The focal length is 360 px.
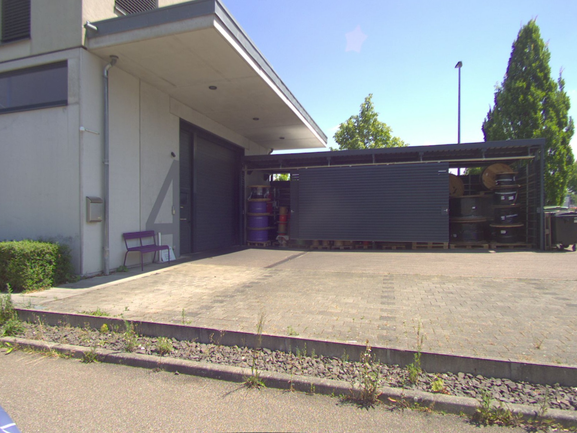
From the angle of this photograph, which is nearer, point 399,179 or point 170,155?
point 170,155

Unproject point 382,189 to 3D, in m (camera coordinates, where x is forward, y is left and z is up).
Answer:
(13.40, -3.40, 0.95)

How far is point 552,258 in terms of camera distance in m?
10.1

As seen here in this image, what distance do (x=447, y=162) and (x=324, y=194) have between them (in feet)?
14.3

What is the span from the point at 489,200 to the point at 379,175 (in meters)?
4.23

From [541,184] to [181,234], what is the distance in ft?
39.2

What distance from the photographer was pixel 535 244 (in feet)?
42.1

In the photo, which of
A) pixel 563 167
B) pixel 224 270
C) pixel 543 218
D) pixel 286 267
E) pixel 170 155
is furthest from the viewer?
pixel 563 167

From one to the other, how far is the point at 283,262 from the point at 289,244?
5329 mm

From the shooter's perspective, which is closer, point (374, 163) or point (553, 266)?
point (553, 266)

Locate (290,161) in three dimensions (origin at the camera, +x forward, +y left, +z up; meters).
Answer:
(15.32, -0.08, 2.28)

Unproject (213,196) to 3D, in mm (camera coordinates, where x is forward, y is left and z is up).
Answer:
(13630, 2888, 754)

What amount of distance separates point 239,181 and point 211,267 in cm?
677

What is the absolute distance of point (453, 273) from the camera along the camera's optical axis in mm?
7915

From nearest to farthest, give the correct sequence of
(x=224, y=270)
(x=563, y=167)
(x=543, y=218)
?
(x=224, y=270), (x=543, y=218), (x=563, y=167)

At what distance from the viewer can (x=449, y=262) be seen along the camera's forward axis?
9.65 m

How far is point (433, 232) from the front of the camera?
12.9m

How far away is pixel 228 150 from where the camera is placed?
14.8 m

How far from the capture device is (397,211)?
521 inches

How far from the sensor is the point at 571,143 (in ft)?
53.0

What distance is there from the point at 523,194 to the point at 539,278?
8018 mm

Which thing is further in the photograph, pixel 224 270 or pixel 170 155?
pixel 170 155

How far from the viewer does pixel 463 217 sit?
13.1m
